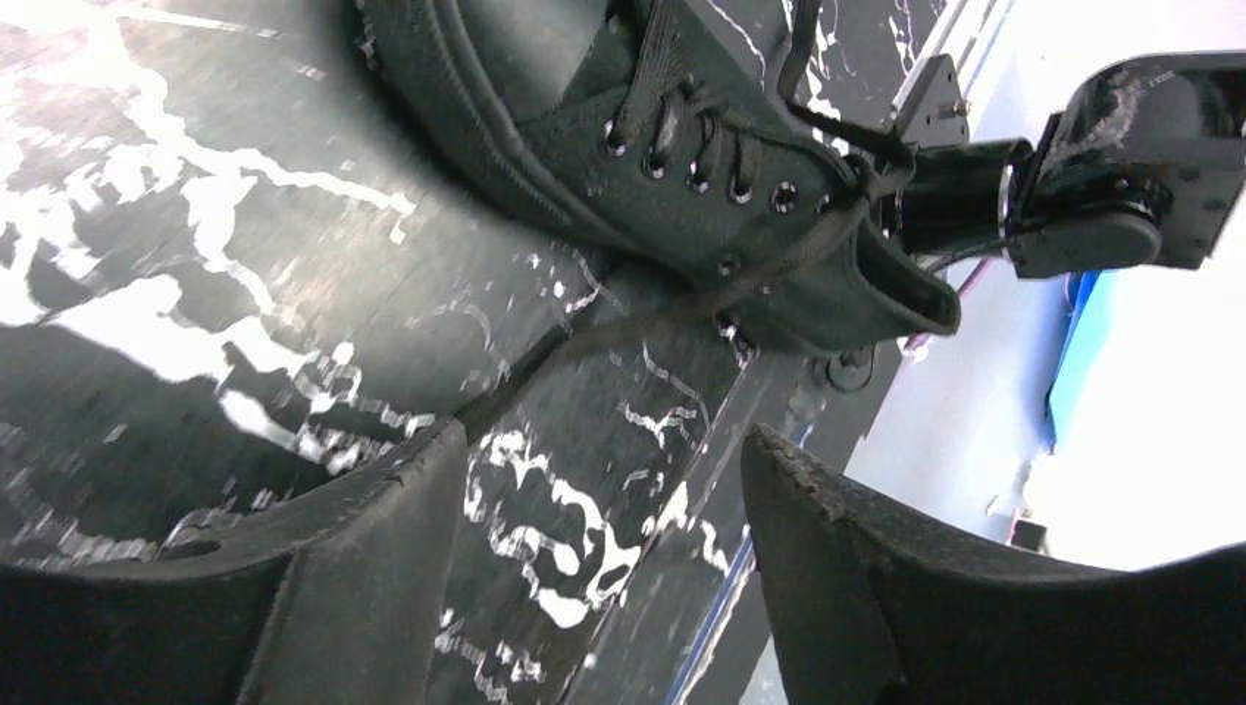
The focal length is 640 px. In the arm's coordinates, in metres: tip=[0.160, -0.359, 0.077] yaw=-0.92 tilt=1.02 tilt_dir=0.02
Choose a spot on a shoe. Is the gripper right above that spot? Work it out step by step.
Shoe: pixel (589, 106)
Spot straight below the gripper: (464, 399)
Error right in the picture ≈ 0.009 m
Error up in the picture ≈ 0.078 m
Picture right, in the arm's axes = (cos(yaw), sin(yaw)) = (cos(-0.92), sin(-0.92)) = (0.606, -0.796)
Picture up, in the arm's axes = (-sin(yaw), cos(yaw)) = (0.796, 0.606)
Move = error right * picture right + error up * picture up = 0.009 * (0.606, -0.796) + 0.078 * (0.796, 0.606) = (0.068, 0.040) m
New position = tip + move = (0.160, -0.359) + (0.068, 0.040) = (0.228, -0.319) m
Length of the move = sqrt(0.068^2 + 0.040^2) = 0.079 m
Lined up (within 0.02 m)? 0.079 >= 0.02, so no
